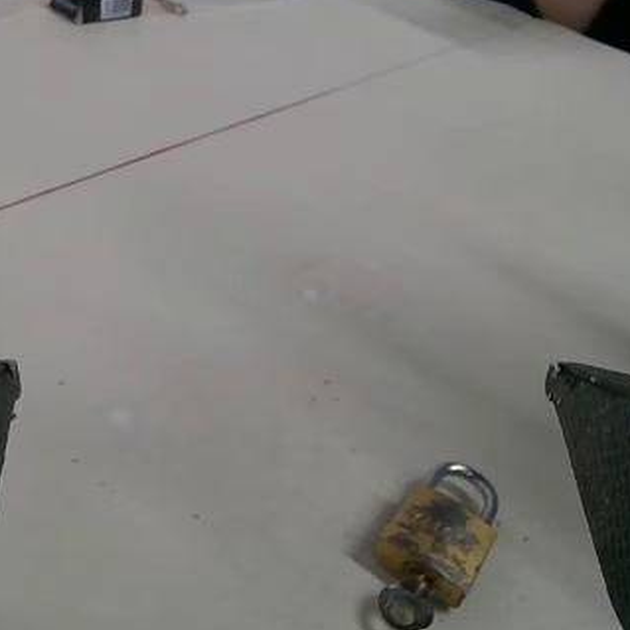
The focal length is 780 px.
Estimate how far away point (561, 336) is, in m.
0.269
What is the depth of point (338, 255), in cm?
28.5
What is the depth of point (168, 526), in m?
0.181
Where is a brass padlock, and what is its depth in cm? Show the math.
Location: (435, 544)
Edge pixels: (386, 526), (478, 571)
Size in pixels = sqrt((478 - 386)^2 + (571 - 526)^2) = 102 px
Real size: about 2.3 cm
Depth = focal length * real size / size in pixels = 780 * 2.3 / 102 = 17.6 cm
